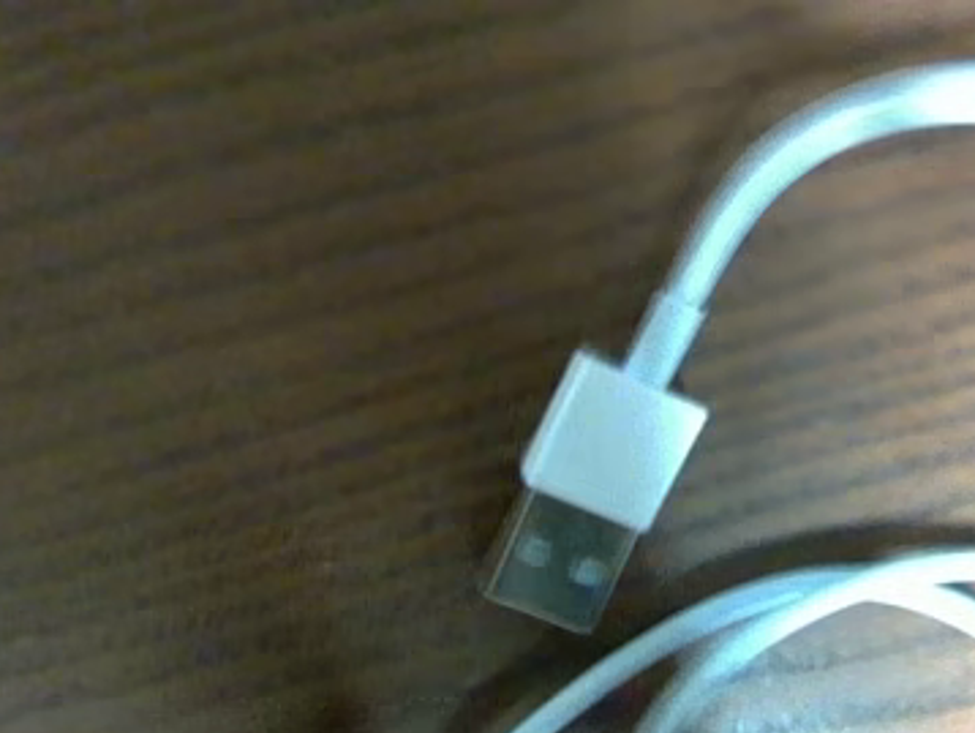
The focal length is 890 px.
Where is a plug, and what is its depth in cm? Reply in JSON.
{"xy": [616, 434], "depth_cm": 8.8}
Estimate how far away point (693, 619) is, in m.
0.09
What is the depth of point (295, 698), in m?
0.09
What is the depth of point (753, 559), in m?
0.09
